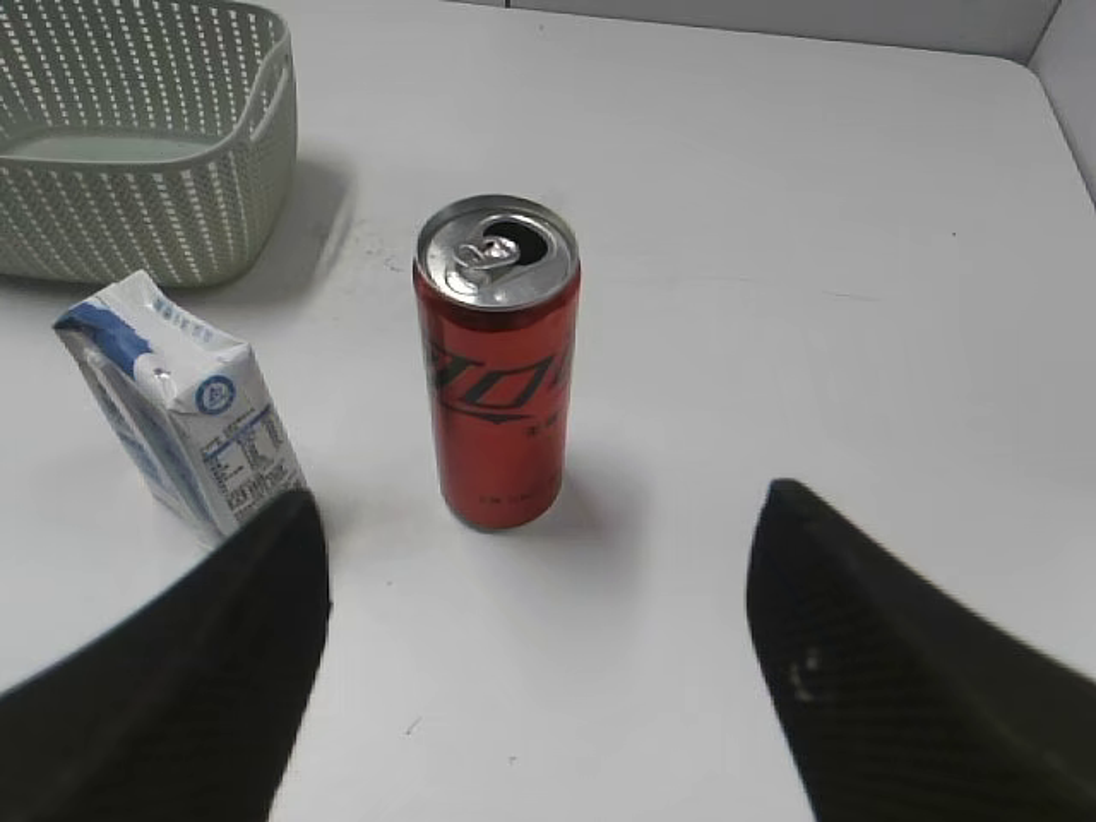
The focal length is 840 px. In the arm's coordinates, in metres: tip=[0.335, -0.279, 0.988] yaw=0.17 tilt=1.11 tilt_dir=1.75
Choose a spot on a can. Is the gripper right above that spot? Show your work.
Can: pixel (497, 363)
Where the gripper would land: below the image
Error right in the image ≈ -0.012 m
Error up in the image ≈ 0.111 m
Image right, in the arm's axes = (cos(yaw), sin(yaw)) = (cos(0.17), sin(0.17)) = (0.986, 0.169)
Image up, in the arm's axes = (-sin(yaw), cos(yaw)) = (-0.169, 0.986)
Move = error right × image right + error up × image up = -0.012 × (0.986, 0.169) + 0.111 × (-0.169, 0.986) = (-0.031, 0.107) m
New position = tip + move = (0.335, -0.279) + (-0.031, 0.107) = (0.304, -0.172) m
Length of the move = √((-0.031)² + 0.107²) = 0.111 m
Lined up (within 0.02 m)? 0.111 ≥ 0.02, so no
